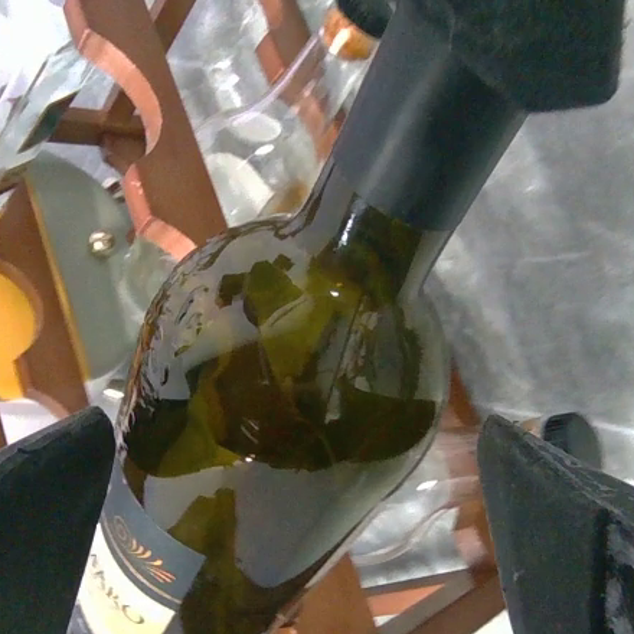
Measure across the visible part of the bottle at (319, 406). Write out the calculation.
True size ~ 6.6 cm
Opposite edges: (169, 279), (403, 477)
Apparent size = sqrt((403 - 169)**2 + (477 - 279)**2) = 307 px
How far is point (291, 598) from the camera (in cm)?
16.8
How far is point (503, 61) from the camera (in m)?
0.082
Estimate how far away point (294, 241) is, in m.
0.120
